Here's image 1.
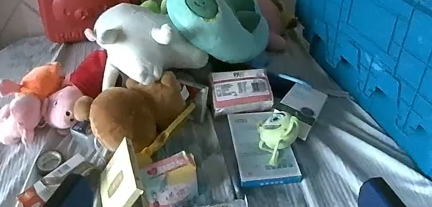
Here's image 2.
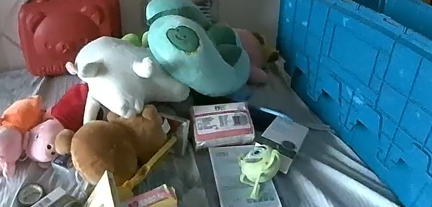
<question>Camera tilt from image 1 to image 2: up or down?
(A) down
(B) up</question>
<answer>(B) up</answer>
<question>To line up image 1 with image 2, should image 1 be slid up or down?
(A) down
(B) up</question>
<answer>(A) down</answer>
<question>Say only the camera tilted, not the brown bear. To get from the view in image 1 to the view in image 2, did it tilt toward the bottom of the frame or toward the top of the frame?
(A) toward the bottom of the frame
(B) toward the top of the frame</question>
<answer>(B) toward the top of the frame</answer>
